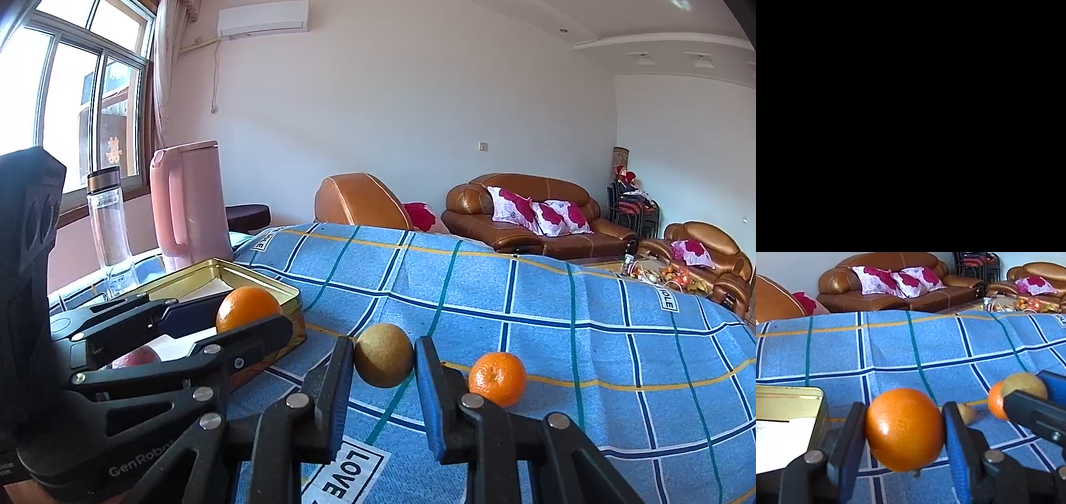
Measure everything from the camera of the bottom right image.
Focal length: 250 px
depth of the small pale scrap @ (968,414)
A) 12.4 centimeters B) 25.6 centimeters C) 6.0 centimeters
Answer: B) 25.6 centimeters
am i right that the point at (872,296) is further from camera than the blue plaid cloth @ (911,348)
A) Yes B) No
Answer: A) Yes
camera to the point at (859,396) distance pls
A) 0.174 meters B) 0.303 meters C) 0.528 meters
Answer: B) 0.303 meters
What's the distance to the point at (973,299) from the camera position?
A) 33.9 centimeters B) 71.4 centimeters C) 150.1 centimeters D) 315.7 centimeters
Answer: D) 315.7 centimeters
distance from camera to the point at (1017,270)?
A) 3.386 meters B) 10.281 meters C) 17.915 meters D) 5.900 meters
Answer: A) 3.386 meters
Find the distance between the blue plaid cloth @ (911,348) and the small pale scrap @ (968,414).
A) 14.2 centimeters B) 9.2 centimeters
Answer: A) 14.2 centimeters
